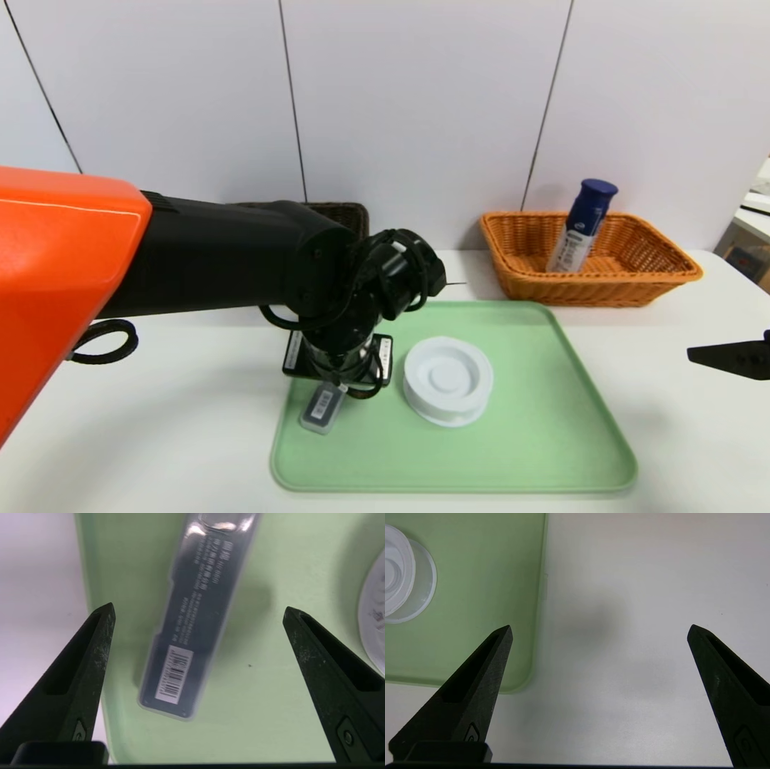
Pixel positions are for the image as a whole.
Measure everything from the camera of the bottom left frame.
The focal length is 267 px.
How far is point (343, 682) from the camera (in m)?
0.078
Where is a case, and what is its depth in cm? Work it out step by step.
Position in the image: (203, 600)
Edge pixels: (170, 591), (227, 609)
Apparent size = √((227 - 170)² + (609 - 591)²) = 60 px
Actual size ≈ 3.2 cm
Depth = focal length · actual size / apparent size = 267 · 3.2 / 60 = 14.2 cm
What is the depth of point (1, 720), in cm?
19.1
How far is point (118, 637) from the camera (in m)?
0.160
